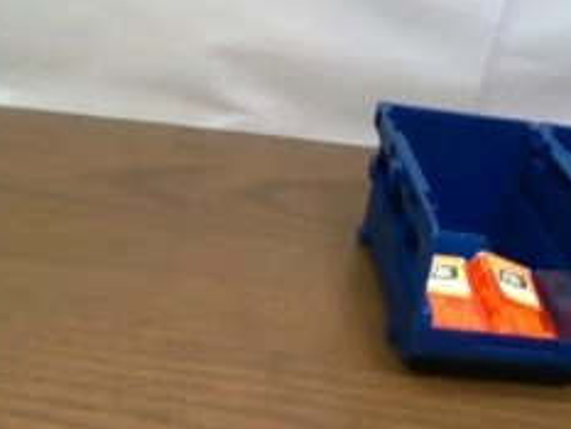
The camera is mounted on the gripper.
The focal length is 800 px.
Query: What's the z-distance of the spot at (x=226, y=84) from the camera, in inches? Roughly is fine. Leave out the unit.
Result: 24
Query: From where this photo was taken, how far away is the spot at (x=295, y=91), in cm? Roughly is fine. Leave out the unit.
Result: 60
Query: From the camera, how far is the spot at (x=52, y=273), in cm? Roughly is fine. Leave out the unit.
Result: 41
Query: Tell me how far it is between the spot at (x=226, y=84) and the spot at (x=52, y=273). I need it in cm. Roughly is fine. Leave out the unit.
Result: 24
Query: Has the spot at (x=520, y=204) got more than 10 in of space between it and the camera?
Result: yes
